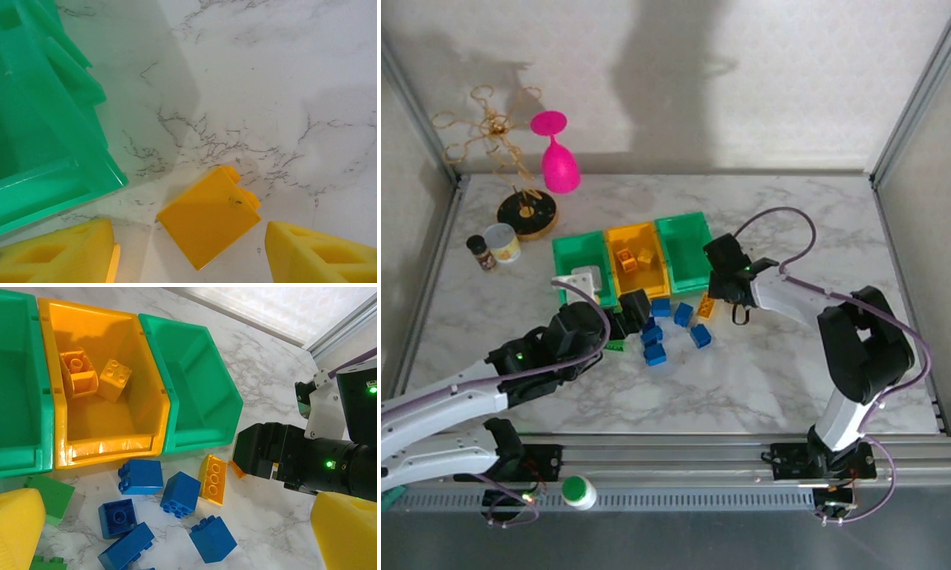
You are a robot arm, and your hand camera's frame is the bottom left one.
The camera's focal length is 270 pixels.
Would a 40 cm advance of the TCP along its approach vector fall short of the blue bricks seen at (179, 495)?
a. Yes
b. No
b
